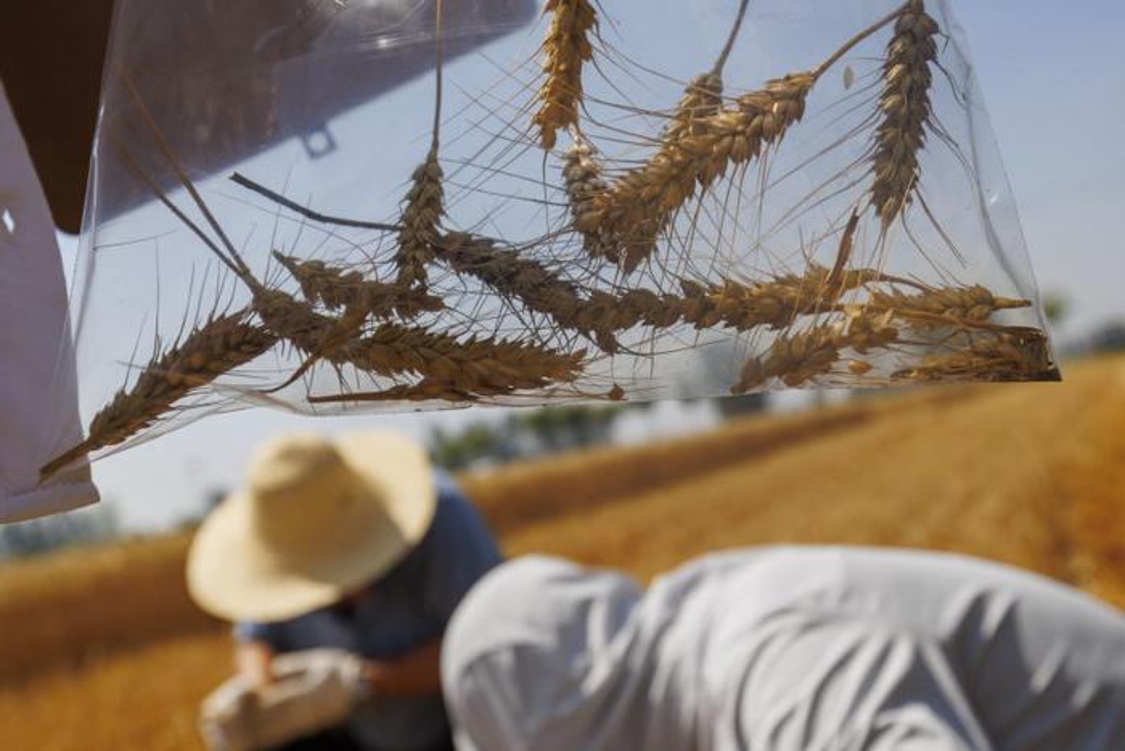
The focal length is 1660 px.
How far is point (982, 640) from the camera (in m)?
1.568
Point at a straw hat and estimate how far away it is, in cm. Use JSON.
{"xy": [310, 526], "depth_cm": 234.0}
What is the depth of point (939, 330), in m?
0.987
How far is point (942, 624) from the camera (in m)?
1.546
